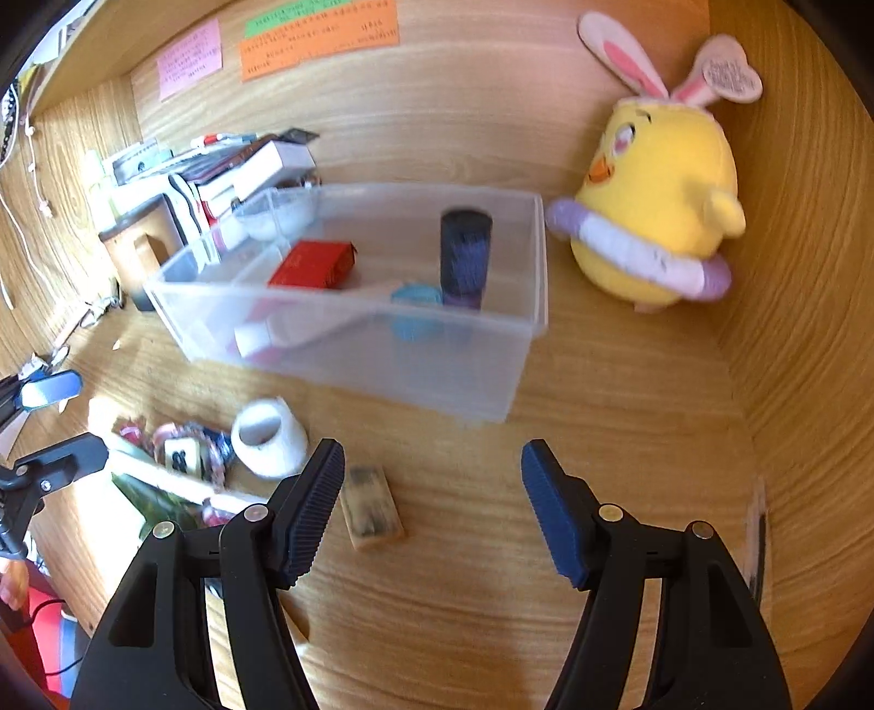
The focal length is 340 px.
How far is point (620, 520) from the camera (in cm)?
6.7
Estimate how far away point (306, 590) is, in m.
0.122
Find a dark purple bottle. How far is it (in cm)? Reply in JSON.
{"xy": [465, 230], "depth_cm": 15.0}
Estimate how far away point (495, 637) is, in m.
0.106
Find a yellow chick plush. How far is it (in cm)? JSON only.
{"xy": [662, 178], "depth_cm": 15.3}
